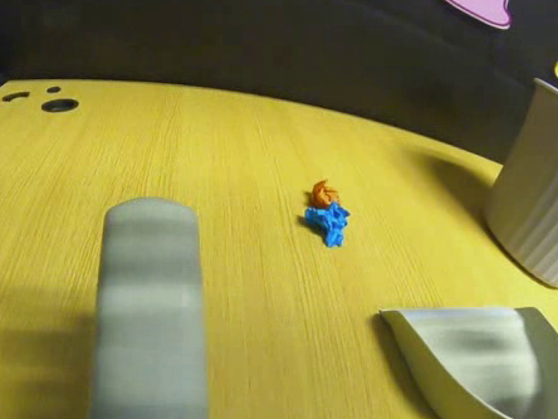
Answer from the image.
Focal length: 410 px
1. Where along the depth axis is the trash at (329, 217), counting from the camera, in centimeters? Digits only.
38.9
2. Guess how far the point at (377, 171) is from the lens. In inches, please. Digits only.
21.5
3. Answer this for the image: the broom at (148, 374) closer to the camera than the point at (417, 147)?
Yes.
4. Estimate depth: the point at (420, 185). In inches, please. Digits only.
22.0
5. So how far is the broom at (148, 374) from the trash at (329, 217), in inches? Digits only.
12.1
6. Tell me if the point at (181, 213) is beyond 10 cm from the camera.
Yes.
